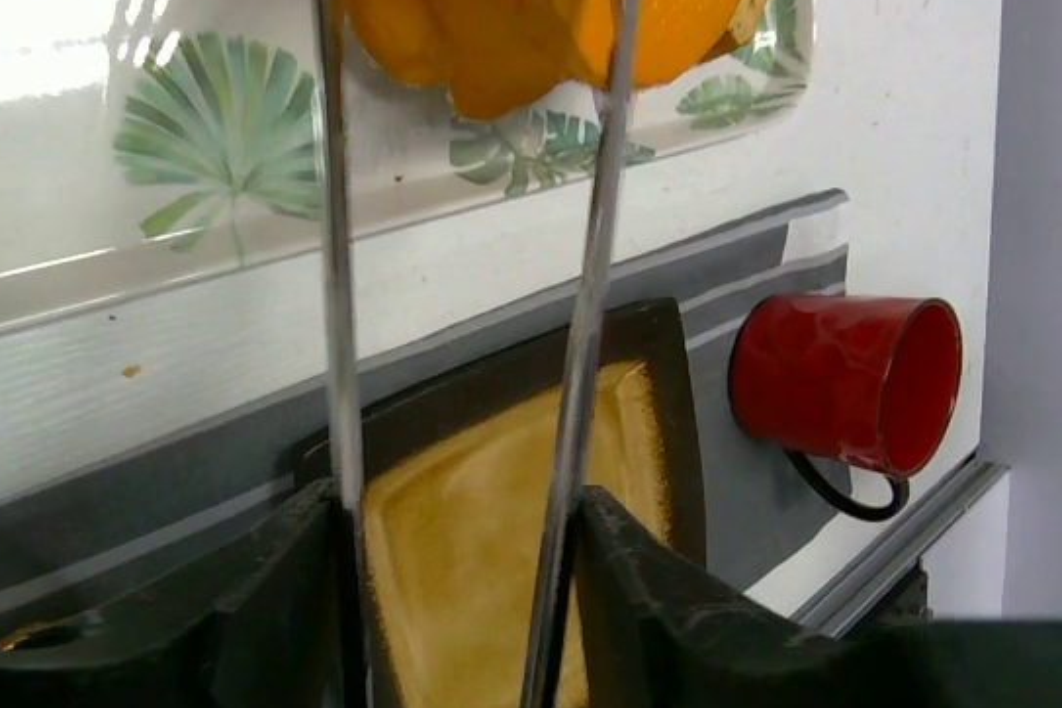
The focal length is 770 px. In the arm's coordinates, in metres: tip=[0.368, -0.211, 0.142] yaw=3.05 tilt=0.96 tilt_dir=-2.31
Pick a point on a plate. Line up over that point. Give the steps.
Plate: pixel (116, 88)
Going straight down, the gripper lands at: (224, 417)
Error right in the image ≈ -0.026 m
Error up in the image ≈ 0.093 m
Image right, in the arm's axes = (cos(yaw), sin(yaw)) = (cos(3.05), sin(3.05)) = (-0.996, 0.091)
Image up, in the arm's axes = (-sin(yaw), cos(yaw)) = (-0.091, -0.996)
Move = error right · image right + error up · image up = -0.026 · (-0.996, 0.091) + 0.093 · (-0.091, -0.996) = (0.017, -0.095) m
Goal = tip + move = (0.368, -0.211) + (0.017, -0.095) = (0.385, -0.306) m
Distance to move = √(0.017² + (-0.095)²) = 0.097 m
Already lined up (within 0.02 m)? 0.097 ≥ 0.02, so no
